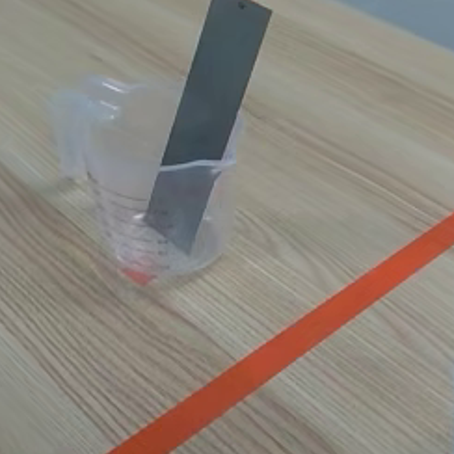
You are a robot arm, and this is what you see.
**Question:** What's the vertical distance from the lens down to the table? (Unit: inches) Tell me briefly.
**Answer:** The camera is at 12.0 inches.

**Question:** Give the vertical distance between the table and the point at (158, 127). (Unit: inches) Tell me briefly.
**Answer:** It's 2.4 inches up.

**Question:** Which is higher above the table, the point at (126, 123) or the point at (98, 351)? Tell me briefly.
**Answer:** It's the point at (126, 123).

